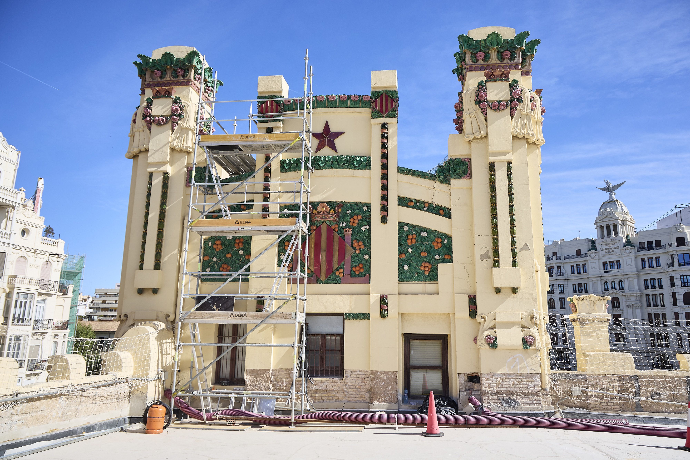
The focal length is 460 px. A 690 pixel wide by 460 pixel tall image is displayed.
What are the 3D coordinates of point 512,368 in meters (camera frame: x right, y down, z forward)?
(4.57, 3.78, 12.69)

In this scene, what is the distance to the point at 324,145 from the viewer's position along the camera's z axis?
15.0 meters

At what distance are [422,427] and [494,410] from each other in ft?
8.31

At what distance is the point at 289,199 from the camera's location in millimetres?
14680

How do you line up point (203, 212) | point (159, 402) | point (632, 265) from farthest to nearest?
point (632, 265)
point (203, 212)
point (159, 402)

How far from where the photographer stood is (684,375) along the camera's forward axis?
13.2 m

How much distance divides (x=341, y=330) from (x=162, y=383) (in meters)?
5.20

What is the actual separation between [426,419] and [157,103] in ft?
41.2

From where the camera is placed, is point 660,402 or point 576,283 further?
point 576,283

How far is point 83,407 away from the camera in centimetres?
992

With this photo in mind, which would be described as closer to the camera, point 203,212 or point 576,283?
point 203,212

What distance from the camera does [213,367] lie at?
1409 centimetres

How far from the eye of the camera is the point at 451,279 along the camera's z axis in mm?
13648

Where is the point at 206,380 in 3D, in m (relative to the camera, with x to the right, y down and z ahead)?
(-3.74, 4.07, 12.53)

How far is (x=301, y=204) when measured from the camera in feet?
39.9

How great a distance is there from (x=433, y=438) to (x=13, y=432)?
802 cm

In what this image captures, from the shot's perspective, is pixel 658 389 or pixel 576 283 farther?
pixel 576 283

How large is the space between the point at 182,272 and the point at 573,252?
65.3m

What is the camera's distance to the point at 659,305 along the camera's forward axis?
188 feet

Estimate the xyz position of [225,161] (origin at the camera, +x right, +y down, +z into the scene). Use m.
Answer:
(-4.07, -2.33, 15.80)

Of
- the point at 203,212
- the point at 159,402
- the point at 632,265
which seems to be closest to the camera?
the point at 159,402

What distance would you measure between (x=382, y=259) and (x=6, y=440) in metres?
9.54

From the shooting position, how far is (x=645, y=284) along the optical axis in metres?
58.8
